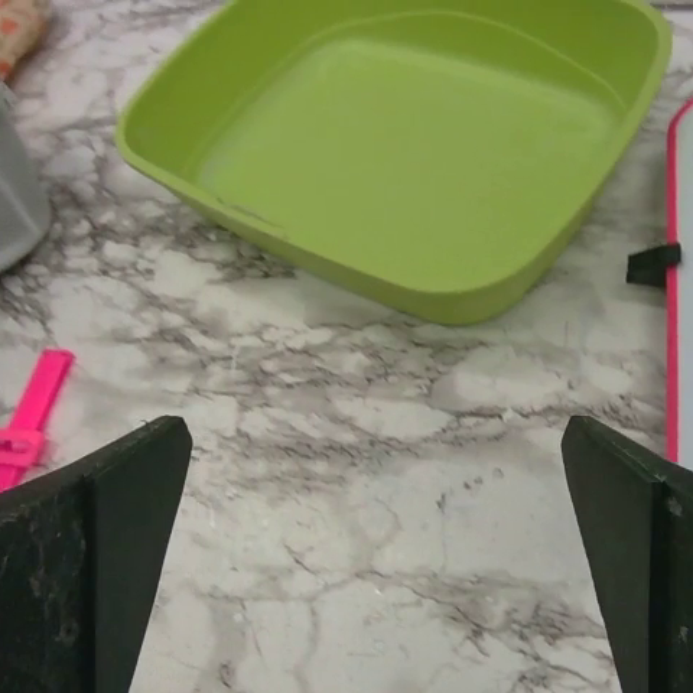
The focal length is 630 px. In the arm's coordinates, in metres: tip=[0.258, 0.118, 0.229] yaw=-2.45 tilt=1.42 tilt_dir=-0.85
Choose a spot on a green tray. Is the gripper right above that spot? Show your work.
Green tray: at (393, 133)
Going straight down, the gripper lands at: (469, 593)
Gap right in the image: about -0.037 m
Gap up in the image: about 0.357 m
Image right, in the arm's axes = (cos(yaw), sin(yaw)) = (cos(-2.45), sin(-2.45)) = (-0.770, -0.638)
Image up, in the arm's axes = (-sin(yaw), cos(yaw)) = (0.638, -0.770)
Move = gap right * image right + gap up * image up = -0.037 * (-0.770, -0.638) + 0.357 * (0.638, -0.770) = (0.256, -0.251) m
Goal = tip + move = (0.258, 0.118) + (0.256, -0.251) = (0.514, -0.133) m
Distance to move = sqrt(0.256^2 + (-0.251)^2) = 0.359 m
Lined up (within 0.02 m)? 0.359 >= 0.02, so no
